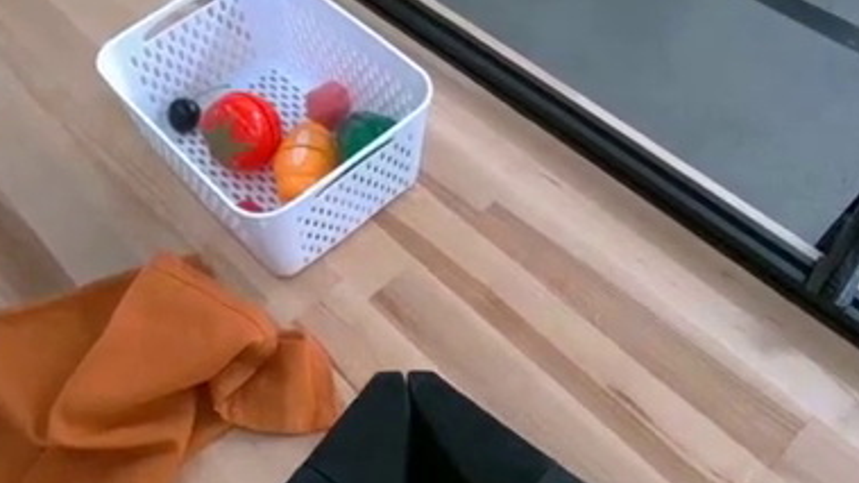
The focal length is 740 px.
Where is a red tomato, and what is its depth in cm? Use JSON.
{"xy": [241, 119], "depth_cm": 49.0}
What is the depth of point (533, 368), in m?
0.439
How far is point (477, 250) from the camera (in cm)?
48.3
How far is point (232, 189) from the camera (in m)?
0.522
